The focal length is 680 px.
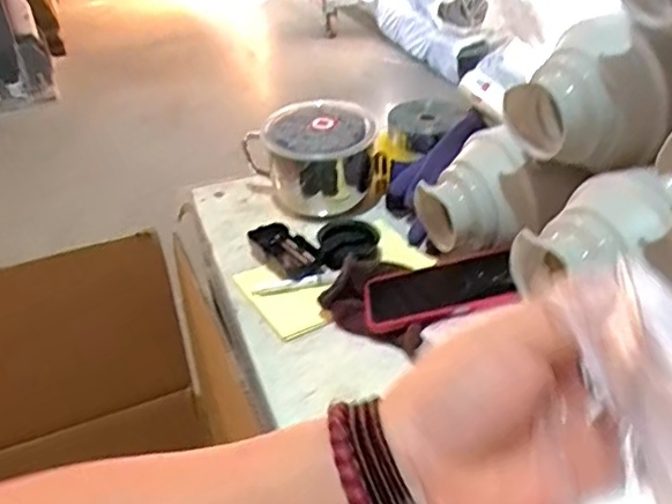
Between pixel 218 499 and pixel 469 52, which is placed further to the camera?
pixel 469 52

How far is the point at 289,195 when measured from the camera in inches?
36.02

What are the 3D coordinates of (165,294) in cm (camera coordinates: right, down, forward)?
(-20.3, 5.0, 81.7)

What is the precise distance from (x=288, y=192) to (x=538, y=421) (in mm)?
694

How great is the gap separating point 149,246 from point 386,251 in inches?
10.62

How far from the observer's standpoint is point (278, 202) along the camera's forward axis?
0.938m

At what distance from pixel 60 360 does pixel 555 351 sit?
0.724 meters

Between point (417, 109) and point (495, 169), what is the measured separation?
0.256 metres

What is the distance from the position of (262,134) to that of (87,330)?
1.072 ft

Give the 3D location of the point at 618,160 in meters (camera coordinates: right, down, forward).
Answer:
(0.253, -0.082, 0.612)

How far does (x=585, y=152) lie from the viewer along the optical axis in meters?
0.608

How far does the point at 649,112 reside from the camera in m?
0.591

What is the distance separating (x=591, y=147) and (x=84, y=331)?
59.6cm

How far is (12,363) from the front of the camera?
807 millimetres

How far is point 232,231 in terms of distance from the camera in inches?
34.85

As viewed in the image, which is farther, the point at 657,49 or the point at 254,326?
the point at 254,326

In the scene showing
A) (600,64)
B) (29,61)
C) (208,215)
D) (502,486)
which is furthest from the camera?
(29,61)

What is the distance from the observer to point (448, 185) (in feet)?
2.428

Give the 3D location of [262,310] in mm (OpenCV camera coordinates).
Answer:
(-81, 64, 753)

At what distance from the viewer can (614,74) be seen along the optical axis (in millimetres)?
577

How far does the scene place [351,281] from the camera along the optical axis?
725 millimetres

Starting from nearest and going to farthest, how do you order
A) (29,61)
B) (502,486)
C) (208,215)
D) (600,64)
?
(502,486) < (600,64) < (208,215) < (29,61)

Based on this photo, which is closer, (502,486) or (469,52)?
(502,486)
